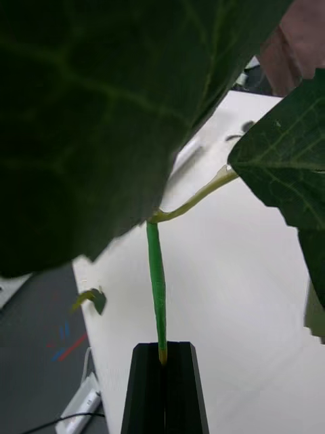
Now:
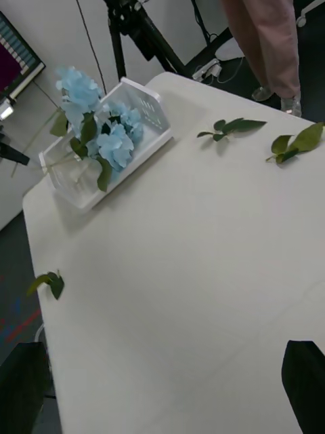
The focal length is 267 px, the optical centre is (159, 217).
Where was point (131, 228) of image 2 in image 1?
[167, 238]
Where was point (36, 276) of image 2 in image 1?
[80, 292]
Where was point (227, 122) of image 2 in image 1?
[255, 122]
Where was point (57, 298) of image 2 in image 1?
[100, 313]
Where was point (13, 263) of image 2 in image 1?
[61, 286]
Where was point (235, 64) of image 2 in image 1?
[259, 69]
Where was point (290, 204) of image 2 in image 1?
out of view
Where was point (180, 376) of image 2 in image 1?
[230, 389]
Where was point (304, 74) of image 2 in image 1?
out of view
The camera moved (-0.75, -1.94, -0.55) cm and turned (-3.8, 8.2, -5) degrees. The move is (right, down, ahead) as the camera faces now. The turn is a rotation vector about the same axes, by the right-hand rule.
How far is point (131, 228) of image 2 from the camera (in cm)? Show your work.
In image 1: (167, 238)
Lens distortion: small
Without the rotation = (167, 238) rotated by (3.8, -8.2, 5) degrees = (128, 219)
Parallax in y = 219 − 228 = -9 px, too small to triangulate
Depth ≈ 63.3 cm
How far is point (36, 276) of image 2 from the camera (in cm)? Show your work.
In image 1: (80, 292)
Lens distortion: small
Without the rotation = (80, 292) rotated by (3.8, -8.2, 5) degrees = (32, 268)
Parallax in y = 268 − 276 = -8 px, too small to triangulate
Depth ≈ 71.5 cm
